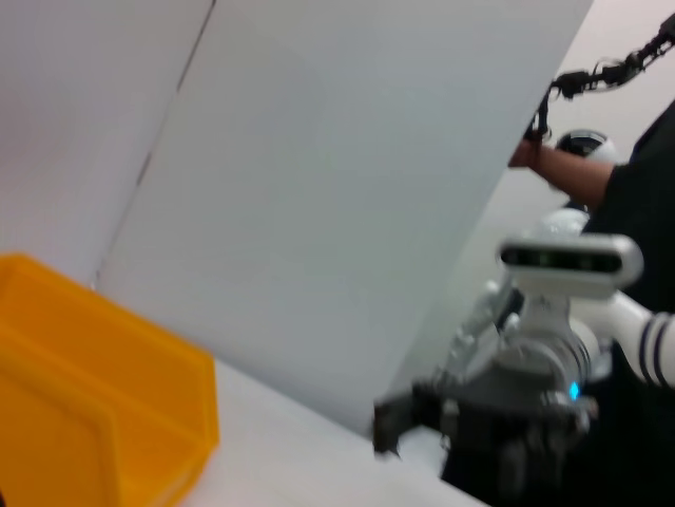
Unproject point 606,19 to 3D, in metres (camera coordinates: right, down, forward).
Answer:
(0.992, -0.850, 2.329)

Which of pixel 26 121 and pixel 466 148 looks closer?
pixel 26 121

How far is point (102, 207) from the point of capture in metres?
0.749

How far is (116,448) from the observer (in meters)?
0.359

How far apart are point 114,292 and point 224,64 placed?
12.46 inches

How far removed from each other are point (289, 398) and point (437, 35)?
459 mm

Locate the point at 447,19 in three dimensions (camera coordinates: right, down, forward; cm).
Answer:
(13.2, -26.6, 72.7)

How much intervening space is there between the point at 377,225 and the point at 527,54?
0.834 ft

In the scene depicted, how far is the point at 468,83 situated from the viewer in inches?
28.91

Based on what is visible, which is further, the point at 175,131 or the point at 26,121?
the point at 175,131

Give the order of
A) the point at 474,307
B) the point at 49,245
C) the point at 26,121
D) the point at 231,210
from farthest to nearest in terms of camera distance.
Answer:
the point at 474,307
the point at 231,210
the point at 49,245
the point at 26,121

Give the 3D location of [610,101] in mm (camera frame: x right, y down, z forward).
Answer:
(1007, -556, 2336)

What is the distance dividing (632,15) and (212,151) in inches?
82.52

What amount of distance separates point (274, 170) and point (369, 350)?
0.250 meters

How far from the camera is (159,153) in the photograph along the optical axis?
78.8cm

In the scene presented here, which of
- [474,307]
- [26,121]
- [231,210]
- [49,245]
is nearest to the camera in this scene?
[26,121]

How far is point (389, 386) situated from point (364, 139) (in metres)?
0.305

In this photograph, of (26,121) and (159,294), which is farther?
(159,294)

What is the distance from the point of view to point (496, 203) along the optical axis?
256.3 centimetres

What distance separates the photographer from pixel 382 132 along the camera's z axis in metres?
0.754

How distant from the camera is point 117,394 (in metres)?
0.496

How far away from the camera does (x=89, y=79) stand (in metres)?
0.598

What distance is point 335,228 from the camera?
77.8 cm
